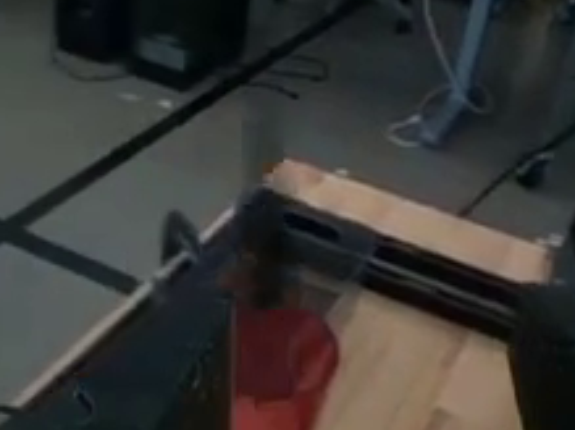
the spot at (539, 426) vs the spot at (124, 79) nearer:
The spot at (539, 426)
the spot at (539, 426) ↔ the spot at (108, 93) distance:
3.19 metres
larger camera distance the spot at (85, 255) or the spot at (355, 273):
The spot at (85, 255)
